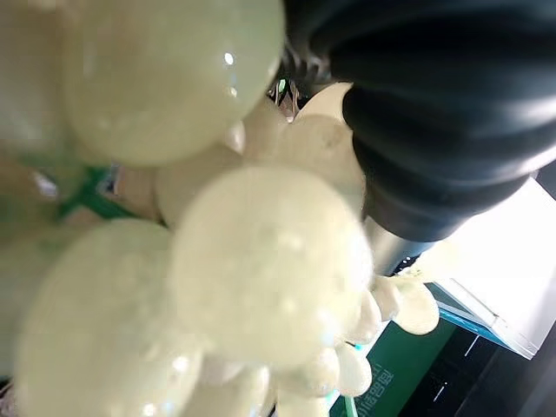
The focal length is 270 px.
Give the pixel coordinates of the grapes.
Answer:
[260,261]

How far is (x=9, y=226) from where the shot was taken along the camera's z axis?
2.37 inches

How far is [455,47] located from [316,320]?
57 millimetres

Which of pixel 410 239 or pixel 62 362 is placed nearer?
pixel 62 362

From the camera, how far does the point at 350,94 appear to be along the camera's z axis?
0.061 m

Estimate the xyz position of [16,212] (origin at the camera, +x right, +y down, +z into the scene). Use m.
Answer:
(-0.062, -0.003, 0.062)

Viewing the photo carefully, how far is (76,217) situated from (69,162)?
14mm

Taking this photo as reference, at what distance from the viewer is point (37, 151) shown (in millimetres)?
65

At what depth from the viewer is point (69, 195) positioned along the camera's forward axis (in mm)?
67

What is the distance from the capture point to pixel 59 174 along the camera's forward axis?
0.064 meters

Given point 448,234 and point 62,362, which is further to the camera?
point 448,234

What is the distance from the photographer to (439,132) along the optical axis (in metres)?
0.048

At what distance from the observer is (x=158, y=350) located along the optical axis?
0.173 ft

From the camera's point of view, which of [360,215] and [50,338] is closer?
[50,338]

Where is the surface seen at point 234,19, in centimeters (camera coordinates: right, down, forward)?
(-0.9, -3.4, 4.5)

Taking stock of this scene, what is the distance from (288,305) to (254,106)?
0.046m

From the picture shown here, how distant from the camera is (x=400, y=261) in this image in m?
0.088

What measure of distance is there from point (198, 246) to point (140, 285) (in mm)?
14
